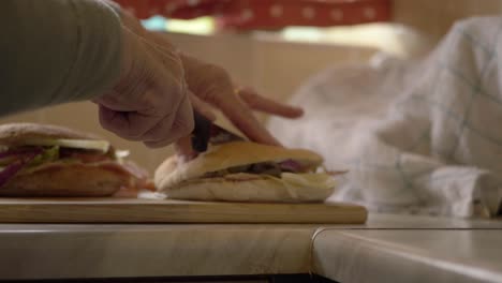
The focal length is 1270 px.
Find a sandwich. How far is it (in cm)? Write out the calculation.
Location: (247, 175)
Edge pixels: (154, 175), (333, 173)
Span in the image = sqrt((333 - 154)^2 + (175 - 173)^2) = 179 px
Real span: about 15.6 cm
Depth = focal length * real span / span in the image = 1270 * 15.6 / 179 = 110.7 cm
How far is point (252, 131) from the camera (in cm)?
116.1
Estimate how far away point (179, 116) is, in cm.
99.4
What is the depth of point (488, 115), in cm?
129.2
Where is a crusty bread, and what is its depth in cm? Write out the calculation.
Location: (256, 189)
Edge pixels: (162, 193), (334, 187)
Span in the image = sqrt((334 - 162)^2 + (193 - 187)^2) = 172 px
Real span: about 14.9 cm
Depth = focal length * real span / span in the image = 1270 * 14.9 / 172 = 110.0 cm
